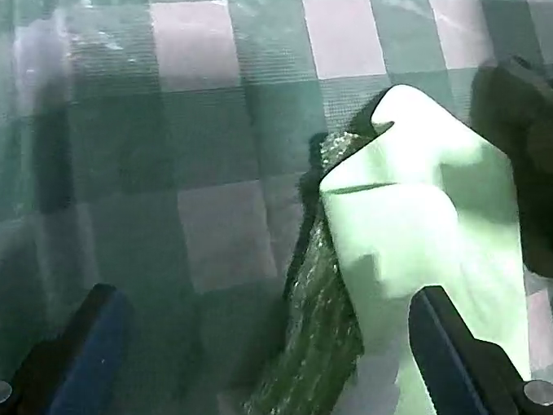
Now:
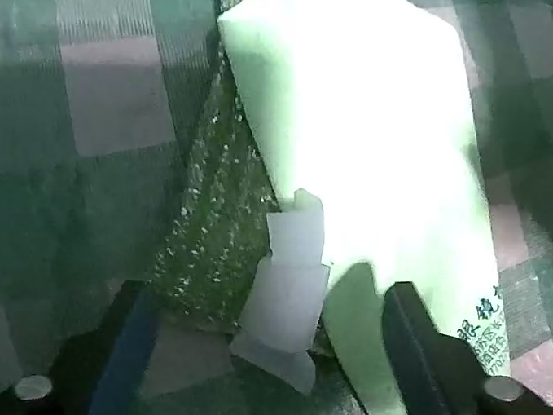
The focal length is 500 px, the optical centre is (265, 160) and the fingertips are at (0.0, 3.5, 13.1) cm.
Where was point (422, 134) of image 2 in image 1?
[481, 258]
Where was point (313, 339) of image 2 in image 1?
out of view
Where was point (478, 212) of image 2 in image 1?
[518, 323]
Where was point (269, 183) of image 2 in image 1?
[355, 320]
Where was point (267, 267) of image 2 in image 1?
[349, 383]
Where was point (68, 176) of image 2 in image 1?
[187, 307]
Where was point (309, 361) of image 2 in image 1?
out of view
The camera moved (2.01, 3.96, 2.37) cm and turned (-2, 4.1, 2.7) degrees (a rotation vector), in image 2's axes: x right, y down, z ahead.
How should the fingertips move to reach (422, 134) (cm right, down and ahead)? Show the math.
In image 1: (481, 258)
Lens distortion: too large to triangulate
Depth by eye ~ 15.2 cm
Right of the camera = (x - centre x) * depth / focal length = (422 - 265) * 15.2 / 500 = 4.8 cm
Down from the camera = (y - centre y) * depth / focal length = (134 - 160) * 15.2 / 500 = -0.8 cm
From the fingertips = (right, down, depth) - fingertips = (4.8, -0.8, 15.2) - (0.0, 3.5, 13.1) = (4.8, -4.3, 2.1) cm
Between the fingers? no
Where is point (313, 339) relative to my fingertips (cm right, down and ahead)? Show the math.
In image 1: out of view, so can't triangulate
Depth by eye ~ 12.6 cm
Right of the camera ~ 1.3 cm
Down from the camera ~ 4.7 cm
From the fingertips = (right, down, depth) - fingertips = (1.3, 4.7, 12.6) - (0.0, 3.5, 13.1) = (1.3, 1.2, -0.5) cm
Between the fingers? maybe
